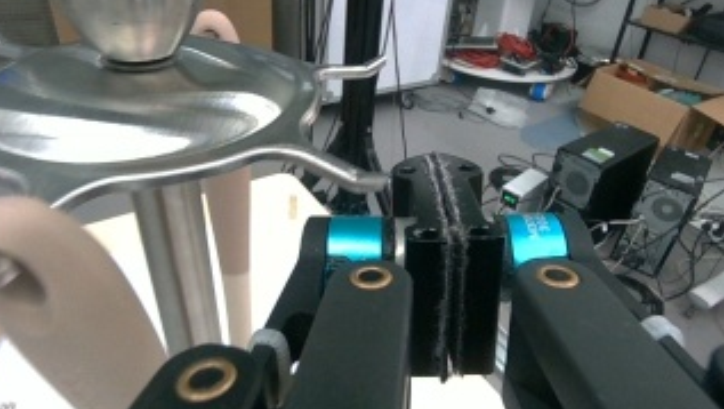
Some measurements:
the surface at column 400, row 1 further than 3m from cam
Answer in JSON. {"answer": false}
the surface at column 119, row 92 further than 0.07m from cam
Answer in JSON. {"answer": true}
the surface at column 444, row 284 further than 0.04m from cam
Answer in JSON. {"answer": true}
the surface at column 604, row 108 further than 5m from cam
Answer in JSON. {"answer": false}
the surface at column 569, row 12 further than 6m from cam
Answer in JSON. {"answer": false}
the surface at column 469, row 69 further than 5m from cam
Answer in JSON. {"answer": false}
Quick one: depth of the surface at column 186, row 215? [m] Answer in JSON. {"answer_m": 0.14}
